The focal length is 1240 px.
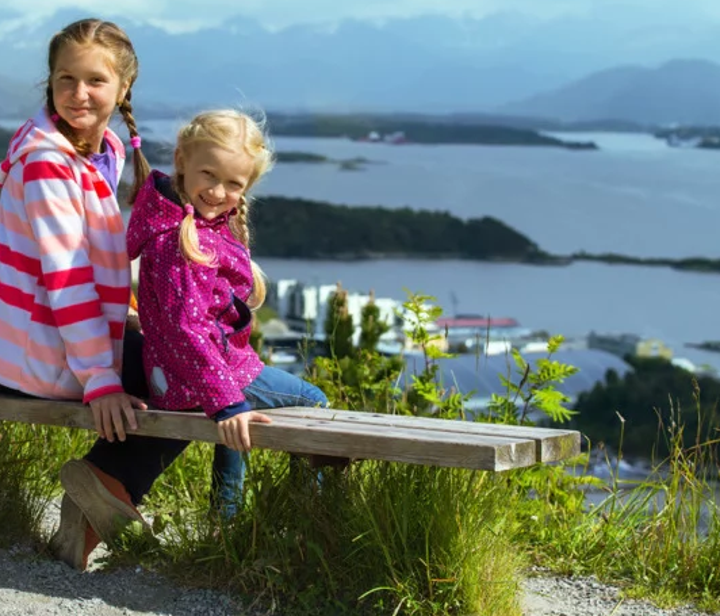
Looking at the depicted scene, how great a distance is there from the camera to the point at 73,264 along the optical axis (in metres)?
3.22

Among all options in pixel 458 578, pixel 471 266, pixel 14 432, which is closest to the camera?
pixel 458 578

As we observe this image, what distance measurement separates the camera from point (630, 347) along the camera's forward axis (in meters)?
20.0

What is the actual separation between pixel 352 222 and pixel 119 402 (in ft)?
78.9

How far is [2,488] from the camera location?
3763 millimetres

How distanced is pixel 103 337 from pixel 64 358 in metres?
0.18

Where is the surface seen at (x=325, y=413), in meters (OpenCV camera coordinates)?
(-0.09, 0.28, 3.25)

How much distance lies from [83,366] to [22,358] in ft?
0.79

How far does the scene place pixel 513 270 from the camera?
30.4 metres

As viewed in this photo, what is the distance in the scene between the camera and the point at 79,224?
3251mm

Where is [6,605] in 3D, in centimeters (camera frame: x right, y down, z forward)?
(-90, 75, 318)

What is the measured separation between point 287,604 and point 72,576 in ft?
2.17

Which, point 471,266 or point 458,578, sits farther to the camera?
point 471,266

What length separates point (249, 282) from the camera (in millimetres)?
3247

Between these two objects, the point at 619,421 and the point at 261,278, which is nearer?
the point at 261,278

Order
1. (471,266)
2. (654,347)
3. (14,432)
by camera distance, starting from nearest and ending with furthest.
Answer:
(14,432) < (654,347) < (471,266)

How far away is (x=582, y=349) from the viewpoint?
1328 centimetres

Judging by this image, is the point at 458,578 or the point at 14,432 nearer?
the point at 458,578

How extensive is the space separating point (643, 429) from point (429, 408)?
84 cm

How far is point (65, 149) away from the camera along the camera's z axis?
3293 mm

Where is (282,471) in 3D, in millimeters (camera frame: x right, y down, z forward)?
(-209, 441, 3348)

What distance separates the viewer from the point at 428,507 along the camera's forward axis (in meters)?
3.05

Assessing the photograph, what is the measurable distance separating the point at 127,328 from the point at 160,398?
37cm
